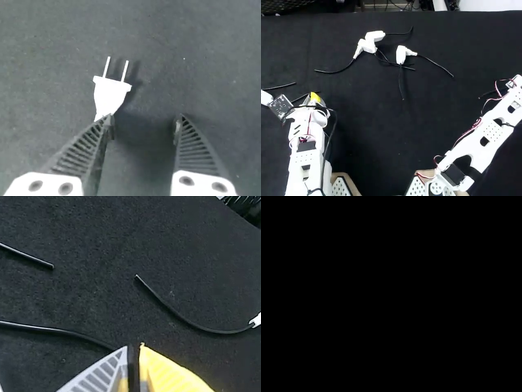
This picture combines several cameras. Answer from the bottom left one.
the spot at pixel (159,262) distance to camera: 0.266 metres
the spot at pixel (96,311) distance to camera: 0.208 metres
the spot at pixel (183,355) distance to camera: 0.218 metres
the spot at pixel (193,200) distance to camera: 0.359 metres
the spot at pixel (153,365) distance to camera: 0.124 metres
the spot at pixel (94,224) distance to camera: 0.258 metres
